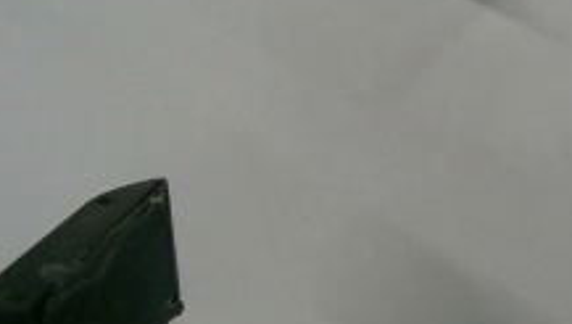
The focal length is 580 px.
Operator: I need the actual distance from the spot at (209,198) to the spot at (396,285), not the on-screen one. Tell me briefly.
Robot: I get 5.5 cm.
Operator: How much larger is the depth of the spot at (138,93) than that of the spot at (396,285)? Tell me briefly.
Robot: Approximately 3.6 cm.
Operator: The spot at (491,188) and the spot at (246,11): which is further from the camera? Tell me briefly.
Robot: the spot at (246,11)
Operator: So how far away from us is the spot at (209,198) in this picture? Tell me briefly.
Robot: That's 15.8 cm.
Operator: I'd like to know which is nearer the camera: the spot at (151,238) or the spot at (69,93). Tell me briefly.
Robot: It's the spot at (151,238).
